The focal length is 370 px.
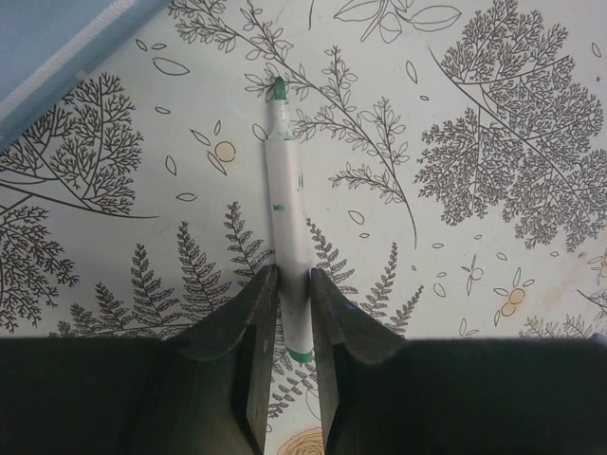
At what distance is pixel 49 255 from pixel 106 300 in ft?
0.08

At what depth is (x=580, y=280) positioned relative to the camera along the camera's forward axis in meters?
0.20

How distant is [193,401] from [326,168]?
0.369 ft

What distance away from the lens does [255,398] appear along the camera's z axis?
2.84 inches

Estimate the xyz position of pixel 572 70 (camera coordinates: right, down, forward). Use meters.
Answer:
(0.118, -0.068, 0.157)

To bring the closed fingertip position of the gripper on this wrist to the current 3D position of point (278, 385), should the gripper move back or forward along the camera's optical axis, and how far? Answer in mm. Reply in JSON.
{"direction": "forward", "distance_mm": 20}

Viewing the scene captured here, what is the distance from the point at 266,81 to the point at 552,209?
0.489 ft

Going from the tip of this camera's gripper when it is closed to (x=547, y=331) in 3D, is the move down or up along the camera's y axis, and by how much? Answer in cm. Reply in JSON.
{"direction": "down", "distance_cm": 3.8}

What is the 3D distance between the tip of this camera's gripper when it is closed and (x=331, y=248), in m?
0.02

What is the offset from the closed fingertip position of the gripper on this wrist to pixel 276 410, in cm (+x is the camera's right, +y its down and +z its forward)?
(-0.8, 6.7, 2.5)

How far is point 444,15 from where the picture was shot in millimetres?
136

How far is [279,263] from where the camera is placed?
0.485 feet

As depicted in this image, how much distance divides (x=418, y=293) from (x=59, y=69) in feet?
0.52

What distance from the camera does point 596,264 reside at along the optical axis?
0.20m

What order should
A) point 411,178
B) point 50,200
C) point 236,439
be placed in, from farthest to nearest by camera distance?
1. point 411,178
2. point 50,200
3. point 236,439

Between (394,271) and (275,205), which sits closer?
(275,205)

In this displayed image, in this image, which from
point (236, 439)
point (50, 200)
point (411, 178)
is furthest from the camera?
point (411, 178)

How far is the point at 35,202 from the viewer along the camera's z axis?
0.400 ft

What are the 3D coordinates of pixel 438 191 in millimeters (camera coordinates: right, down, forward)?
(61, -17, 159)

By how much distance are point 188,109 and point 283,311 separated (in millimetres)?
84

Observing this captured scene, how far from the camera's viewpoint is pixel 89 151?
0.398 ft

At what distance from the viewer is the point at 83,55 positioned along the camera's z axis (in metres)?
0.10

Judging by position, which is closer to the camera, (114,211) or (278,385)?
(114,211)

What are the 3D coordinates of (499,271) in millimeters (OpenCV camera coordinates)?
(100, 20, 182)

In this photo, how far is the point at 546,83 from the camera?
0.16 meters

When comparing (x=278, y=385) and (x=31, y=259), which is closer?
(x=31, y=259)
